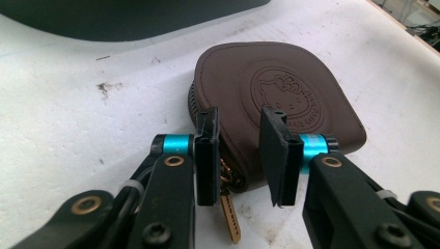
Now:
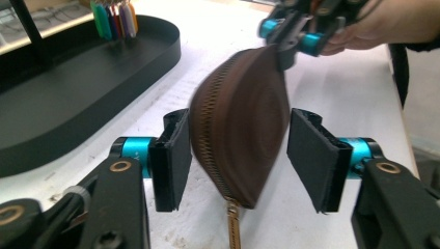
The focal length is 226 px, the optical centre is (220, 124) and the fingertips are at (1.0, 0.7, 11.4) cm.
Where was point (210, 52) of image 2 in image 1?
[303, 9]
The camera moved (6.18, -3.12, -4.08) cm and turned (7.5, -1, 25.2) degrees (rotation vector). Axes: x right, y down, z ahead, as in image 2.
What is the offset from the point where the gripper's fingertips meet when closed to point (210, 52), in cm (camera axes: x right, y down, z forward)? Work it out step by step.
Match in image 1: (303, 9)
Lens distortion: small
Corrected for the turn = (303, 9) rotated by (-7.5, 1, -25.2) degrees = (254, 20)
Disparity in x = 254 - 210 = 44 px
Pixels from centre = 254 - 220 = 34 px
Depth = (focal length * move right - pixels from centre * move ahead) / disparity = (226 * 6.18 - 34 * (-4.08)) / 44 = (1396.68 - (-138.72)) / 44 = 1535.4 / 44 = 34.9 cm
Right of the camera = (x - centre x) * depth / focal length = (210 - 220) * 34.9 / 226 = -1.5 cm
Down from the camera = (y - centre y) * depth / focal length = (52 - 124) * 34.9 / 226 = -11.1 cm
From the fingertips = (right, down, depth) - fingertips = (-1.5, -11.1, 34.9) - (1.0, 0.7, 11.4) = (-2.5, -11.8, 23.5) cm
Between the fingers? no
